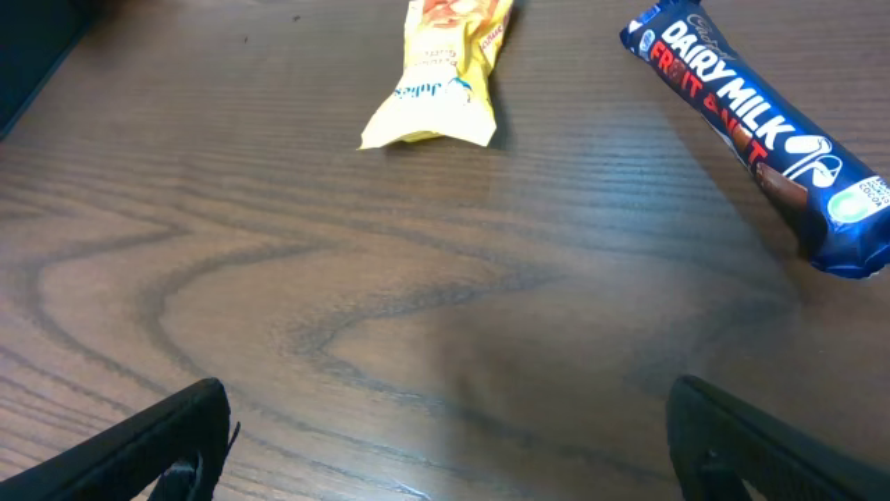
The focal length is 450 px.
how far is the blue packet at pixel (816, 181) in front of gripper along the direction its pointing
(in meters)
0.07 m
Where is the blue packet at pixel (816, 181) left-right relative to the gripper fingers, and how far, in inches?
right 5 in
